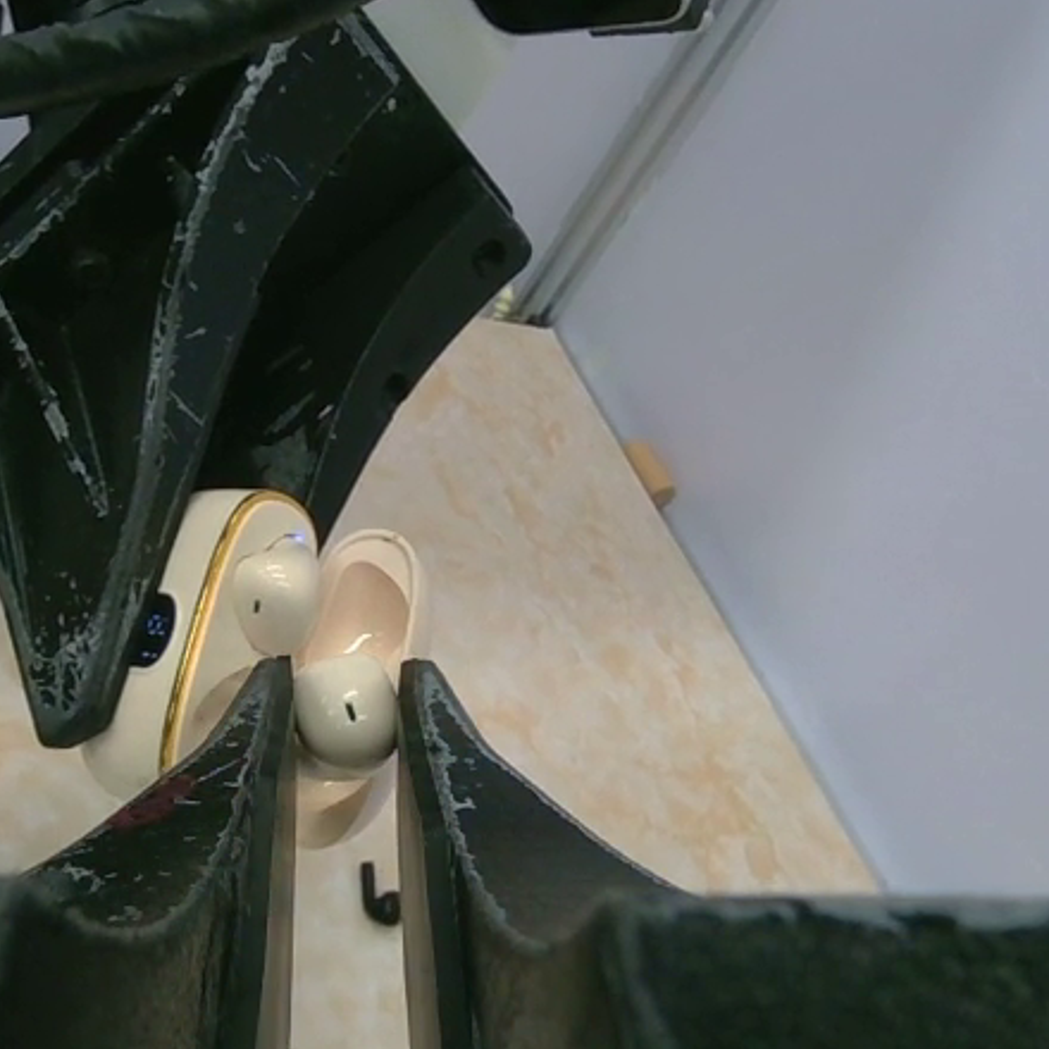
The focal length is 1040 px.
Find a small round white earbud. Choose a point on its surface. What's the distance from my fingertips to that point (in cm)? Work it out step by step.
Where the fingertips would meet: at (354, 688), depth ≈ 14.9 cm
Small round white earbud: at (342, 683), depth ≈ 14.3 cm
Forward = object depth - fingertip depth = 14.3 - 14.9 = -0.6 cm
Right of the fingertips ≈ -0.2 cm
Down from the fingertips ≈ -0.1 cm
Straight-line distance = √(forward² + right² + down²) = √((-0.6)² + (-0.2)² + (-0.1)²) = 0.6 cm
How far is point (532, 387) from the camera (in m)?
0.802
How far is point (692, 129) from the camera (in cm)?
79.1
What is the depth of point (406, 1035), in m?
0.422
